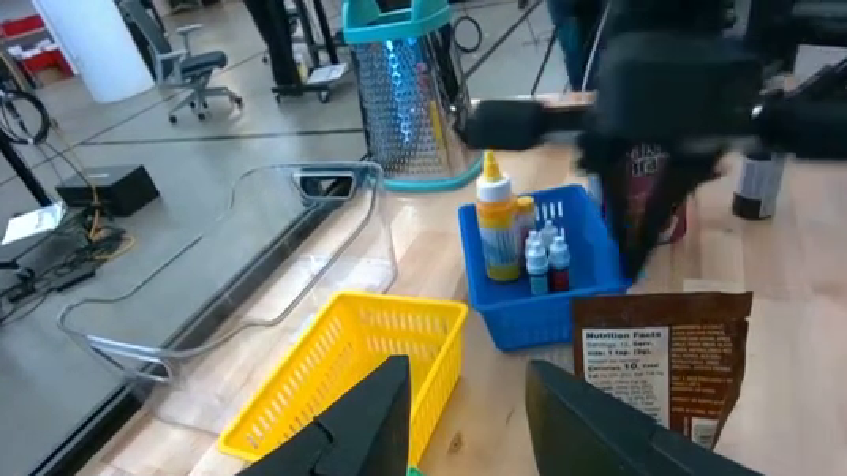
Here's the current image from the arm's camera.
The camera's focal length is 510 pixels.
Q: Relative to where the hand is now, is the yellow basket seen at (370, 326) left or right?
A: left
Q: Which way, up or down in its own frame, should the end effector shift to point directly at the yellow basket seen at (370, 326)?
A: down
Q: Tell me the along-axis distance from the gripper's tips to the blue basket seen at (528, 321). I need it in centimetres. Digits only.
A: 24.4
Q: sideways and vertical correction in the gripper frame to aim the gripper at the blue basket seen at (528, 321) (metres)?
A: right by 0.066 / down by 0.093
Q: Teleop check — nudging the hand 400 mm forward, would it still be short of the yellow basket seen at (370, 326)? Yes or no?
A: no
